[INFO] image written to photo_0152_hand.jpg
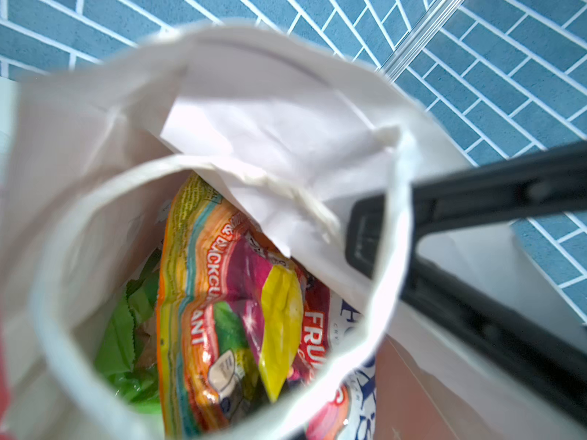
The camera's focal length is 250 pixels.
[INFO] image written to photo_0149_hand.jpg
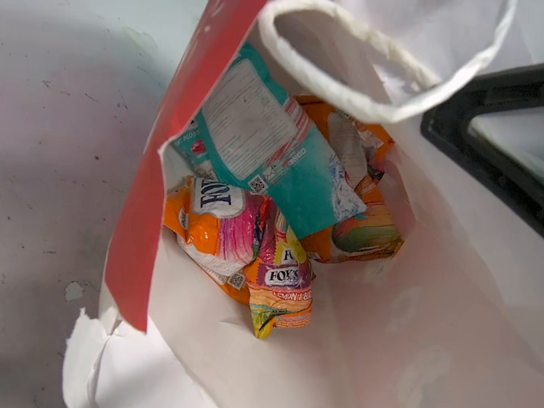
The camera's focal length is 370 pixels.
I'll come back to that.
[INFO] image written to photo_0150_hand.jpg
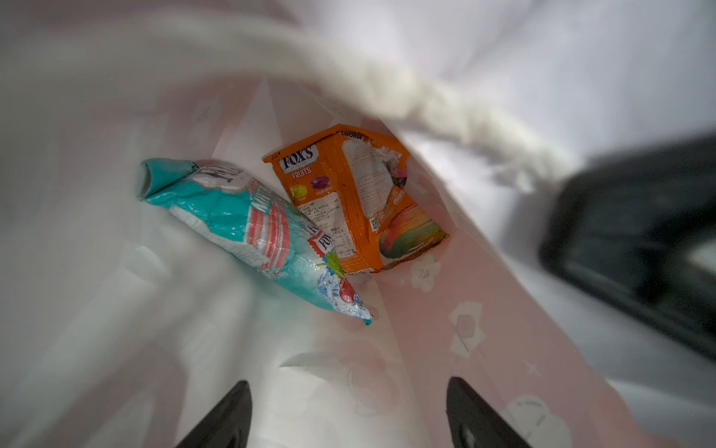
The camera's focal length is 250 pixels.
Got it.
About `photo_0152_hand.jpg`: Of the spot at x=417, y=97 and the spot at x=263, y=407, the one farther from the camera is the spot at x=417, y=97.
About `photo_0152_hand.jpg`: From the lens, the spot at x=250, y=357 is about 0.069 m away.
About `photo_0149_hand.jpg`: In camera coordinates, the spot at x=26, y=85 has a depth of 0.283 m.
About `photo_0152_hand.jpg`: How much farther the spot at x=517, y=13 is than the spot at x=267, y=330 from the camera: 0.466 m.
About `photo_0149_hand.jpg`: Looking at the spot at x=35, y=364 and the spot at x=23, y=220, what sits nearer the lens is the spot at x=35, y=364.
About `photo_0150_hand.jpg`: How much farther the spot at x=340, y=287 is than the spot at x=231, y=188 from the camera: 0.030 m.
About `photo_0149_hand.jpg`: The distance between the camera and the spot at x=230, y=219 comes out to 0.233 m.
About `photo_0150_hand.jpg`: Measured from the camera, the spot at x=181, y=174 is 0.160 m away.
